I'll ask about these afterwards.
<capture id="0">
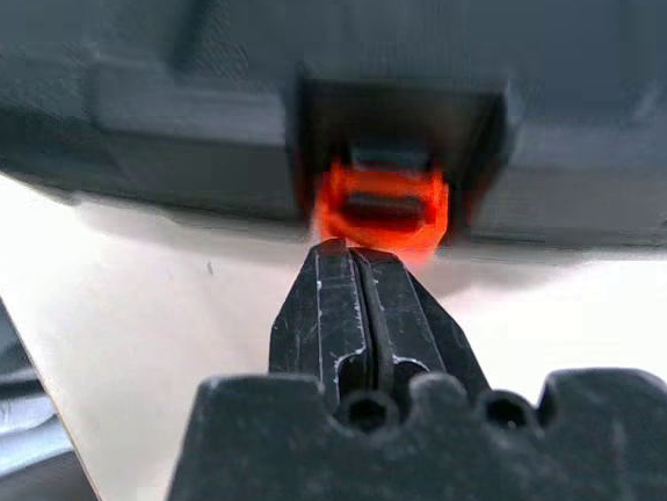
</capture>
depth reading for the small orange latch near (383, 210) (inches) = 4
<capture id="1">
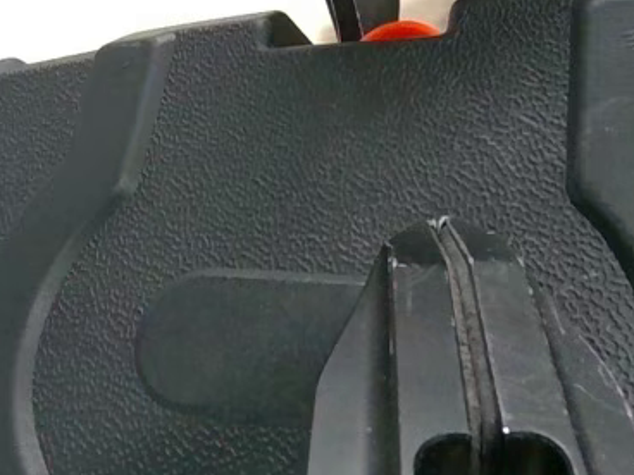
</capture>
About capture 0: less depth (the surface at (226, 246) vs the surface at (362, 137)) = surface at (362, 137)
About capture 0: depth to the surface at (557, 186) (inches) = 3
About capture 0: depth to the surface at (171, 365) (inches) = 5
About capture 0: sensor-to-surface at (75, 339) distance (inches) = 5
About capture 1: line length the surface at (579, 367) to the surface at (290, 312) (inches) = 3
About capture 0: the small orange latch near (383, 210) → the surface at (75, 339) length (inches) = 4
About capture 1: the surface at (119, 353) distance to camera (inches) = 6
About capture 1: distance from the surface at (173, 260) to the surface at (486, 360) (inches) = 4
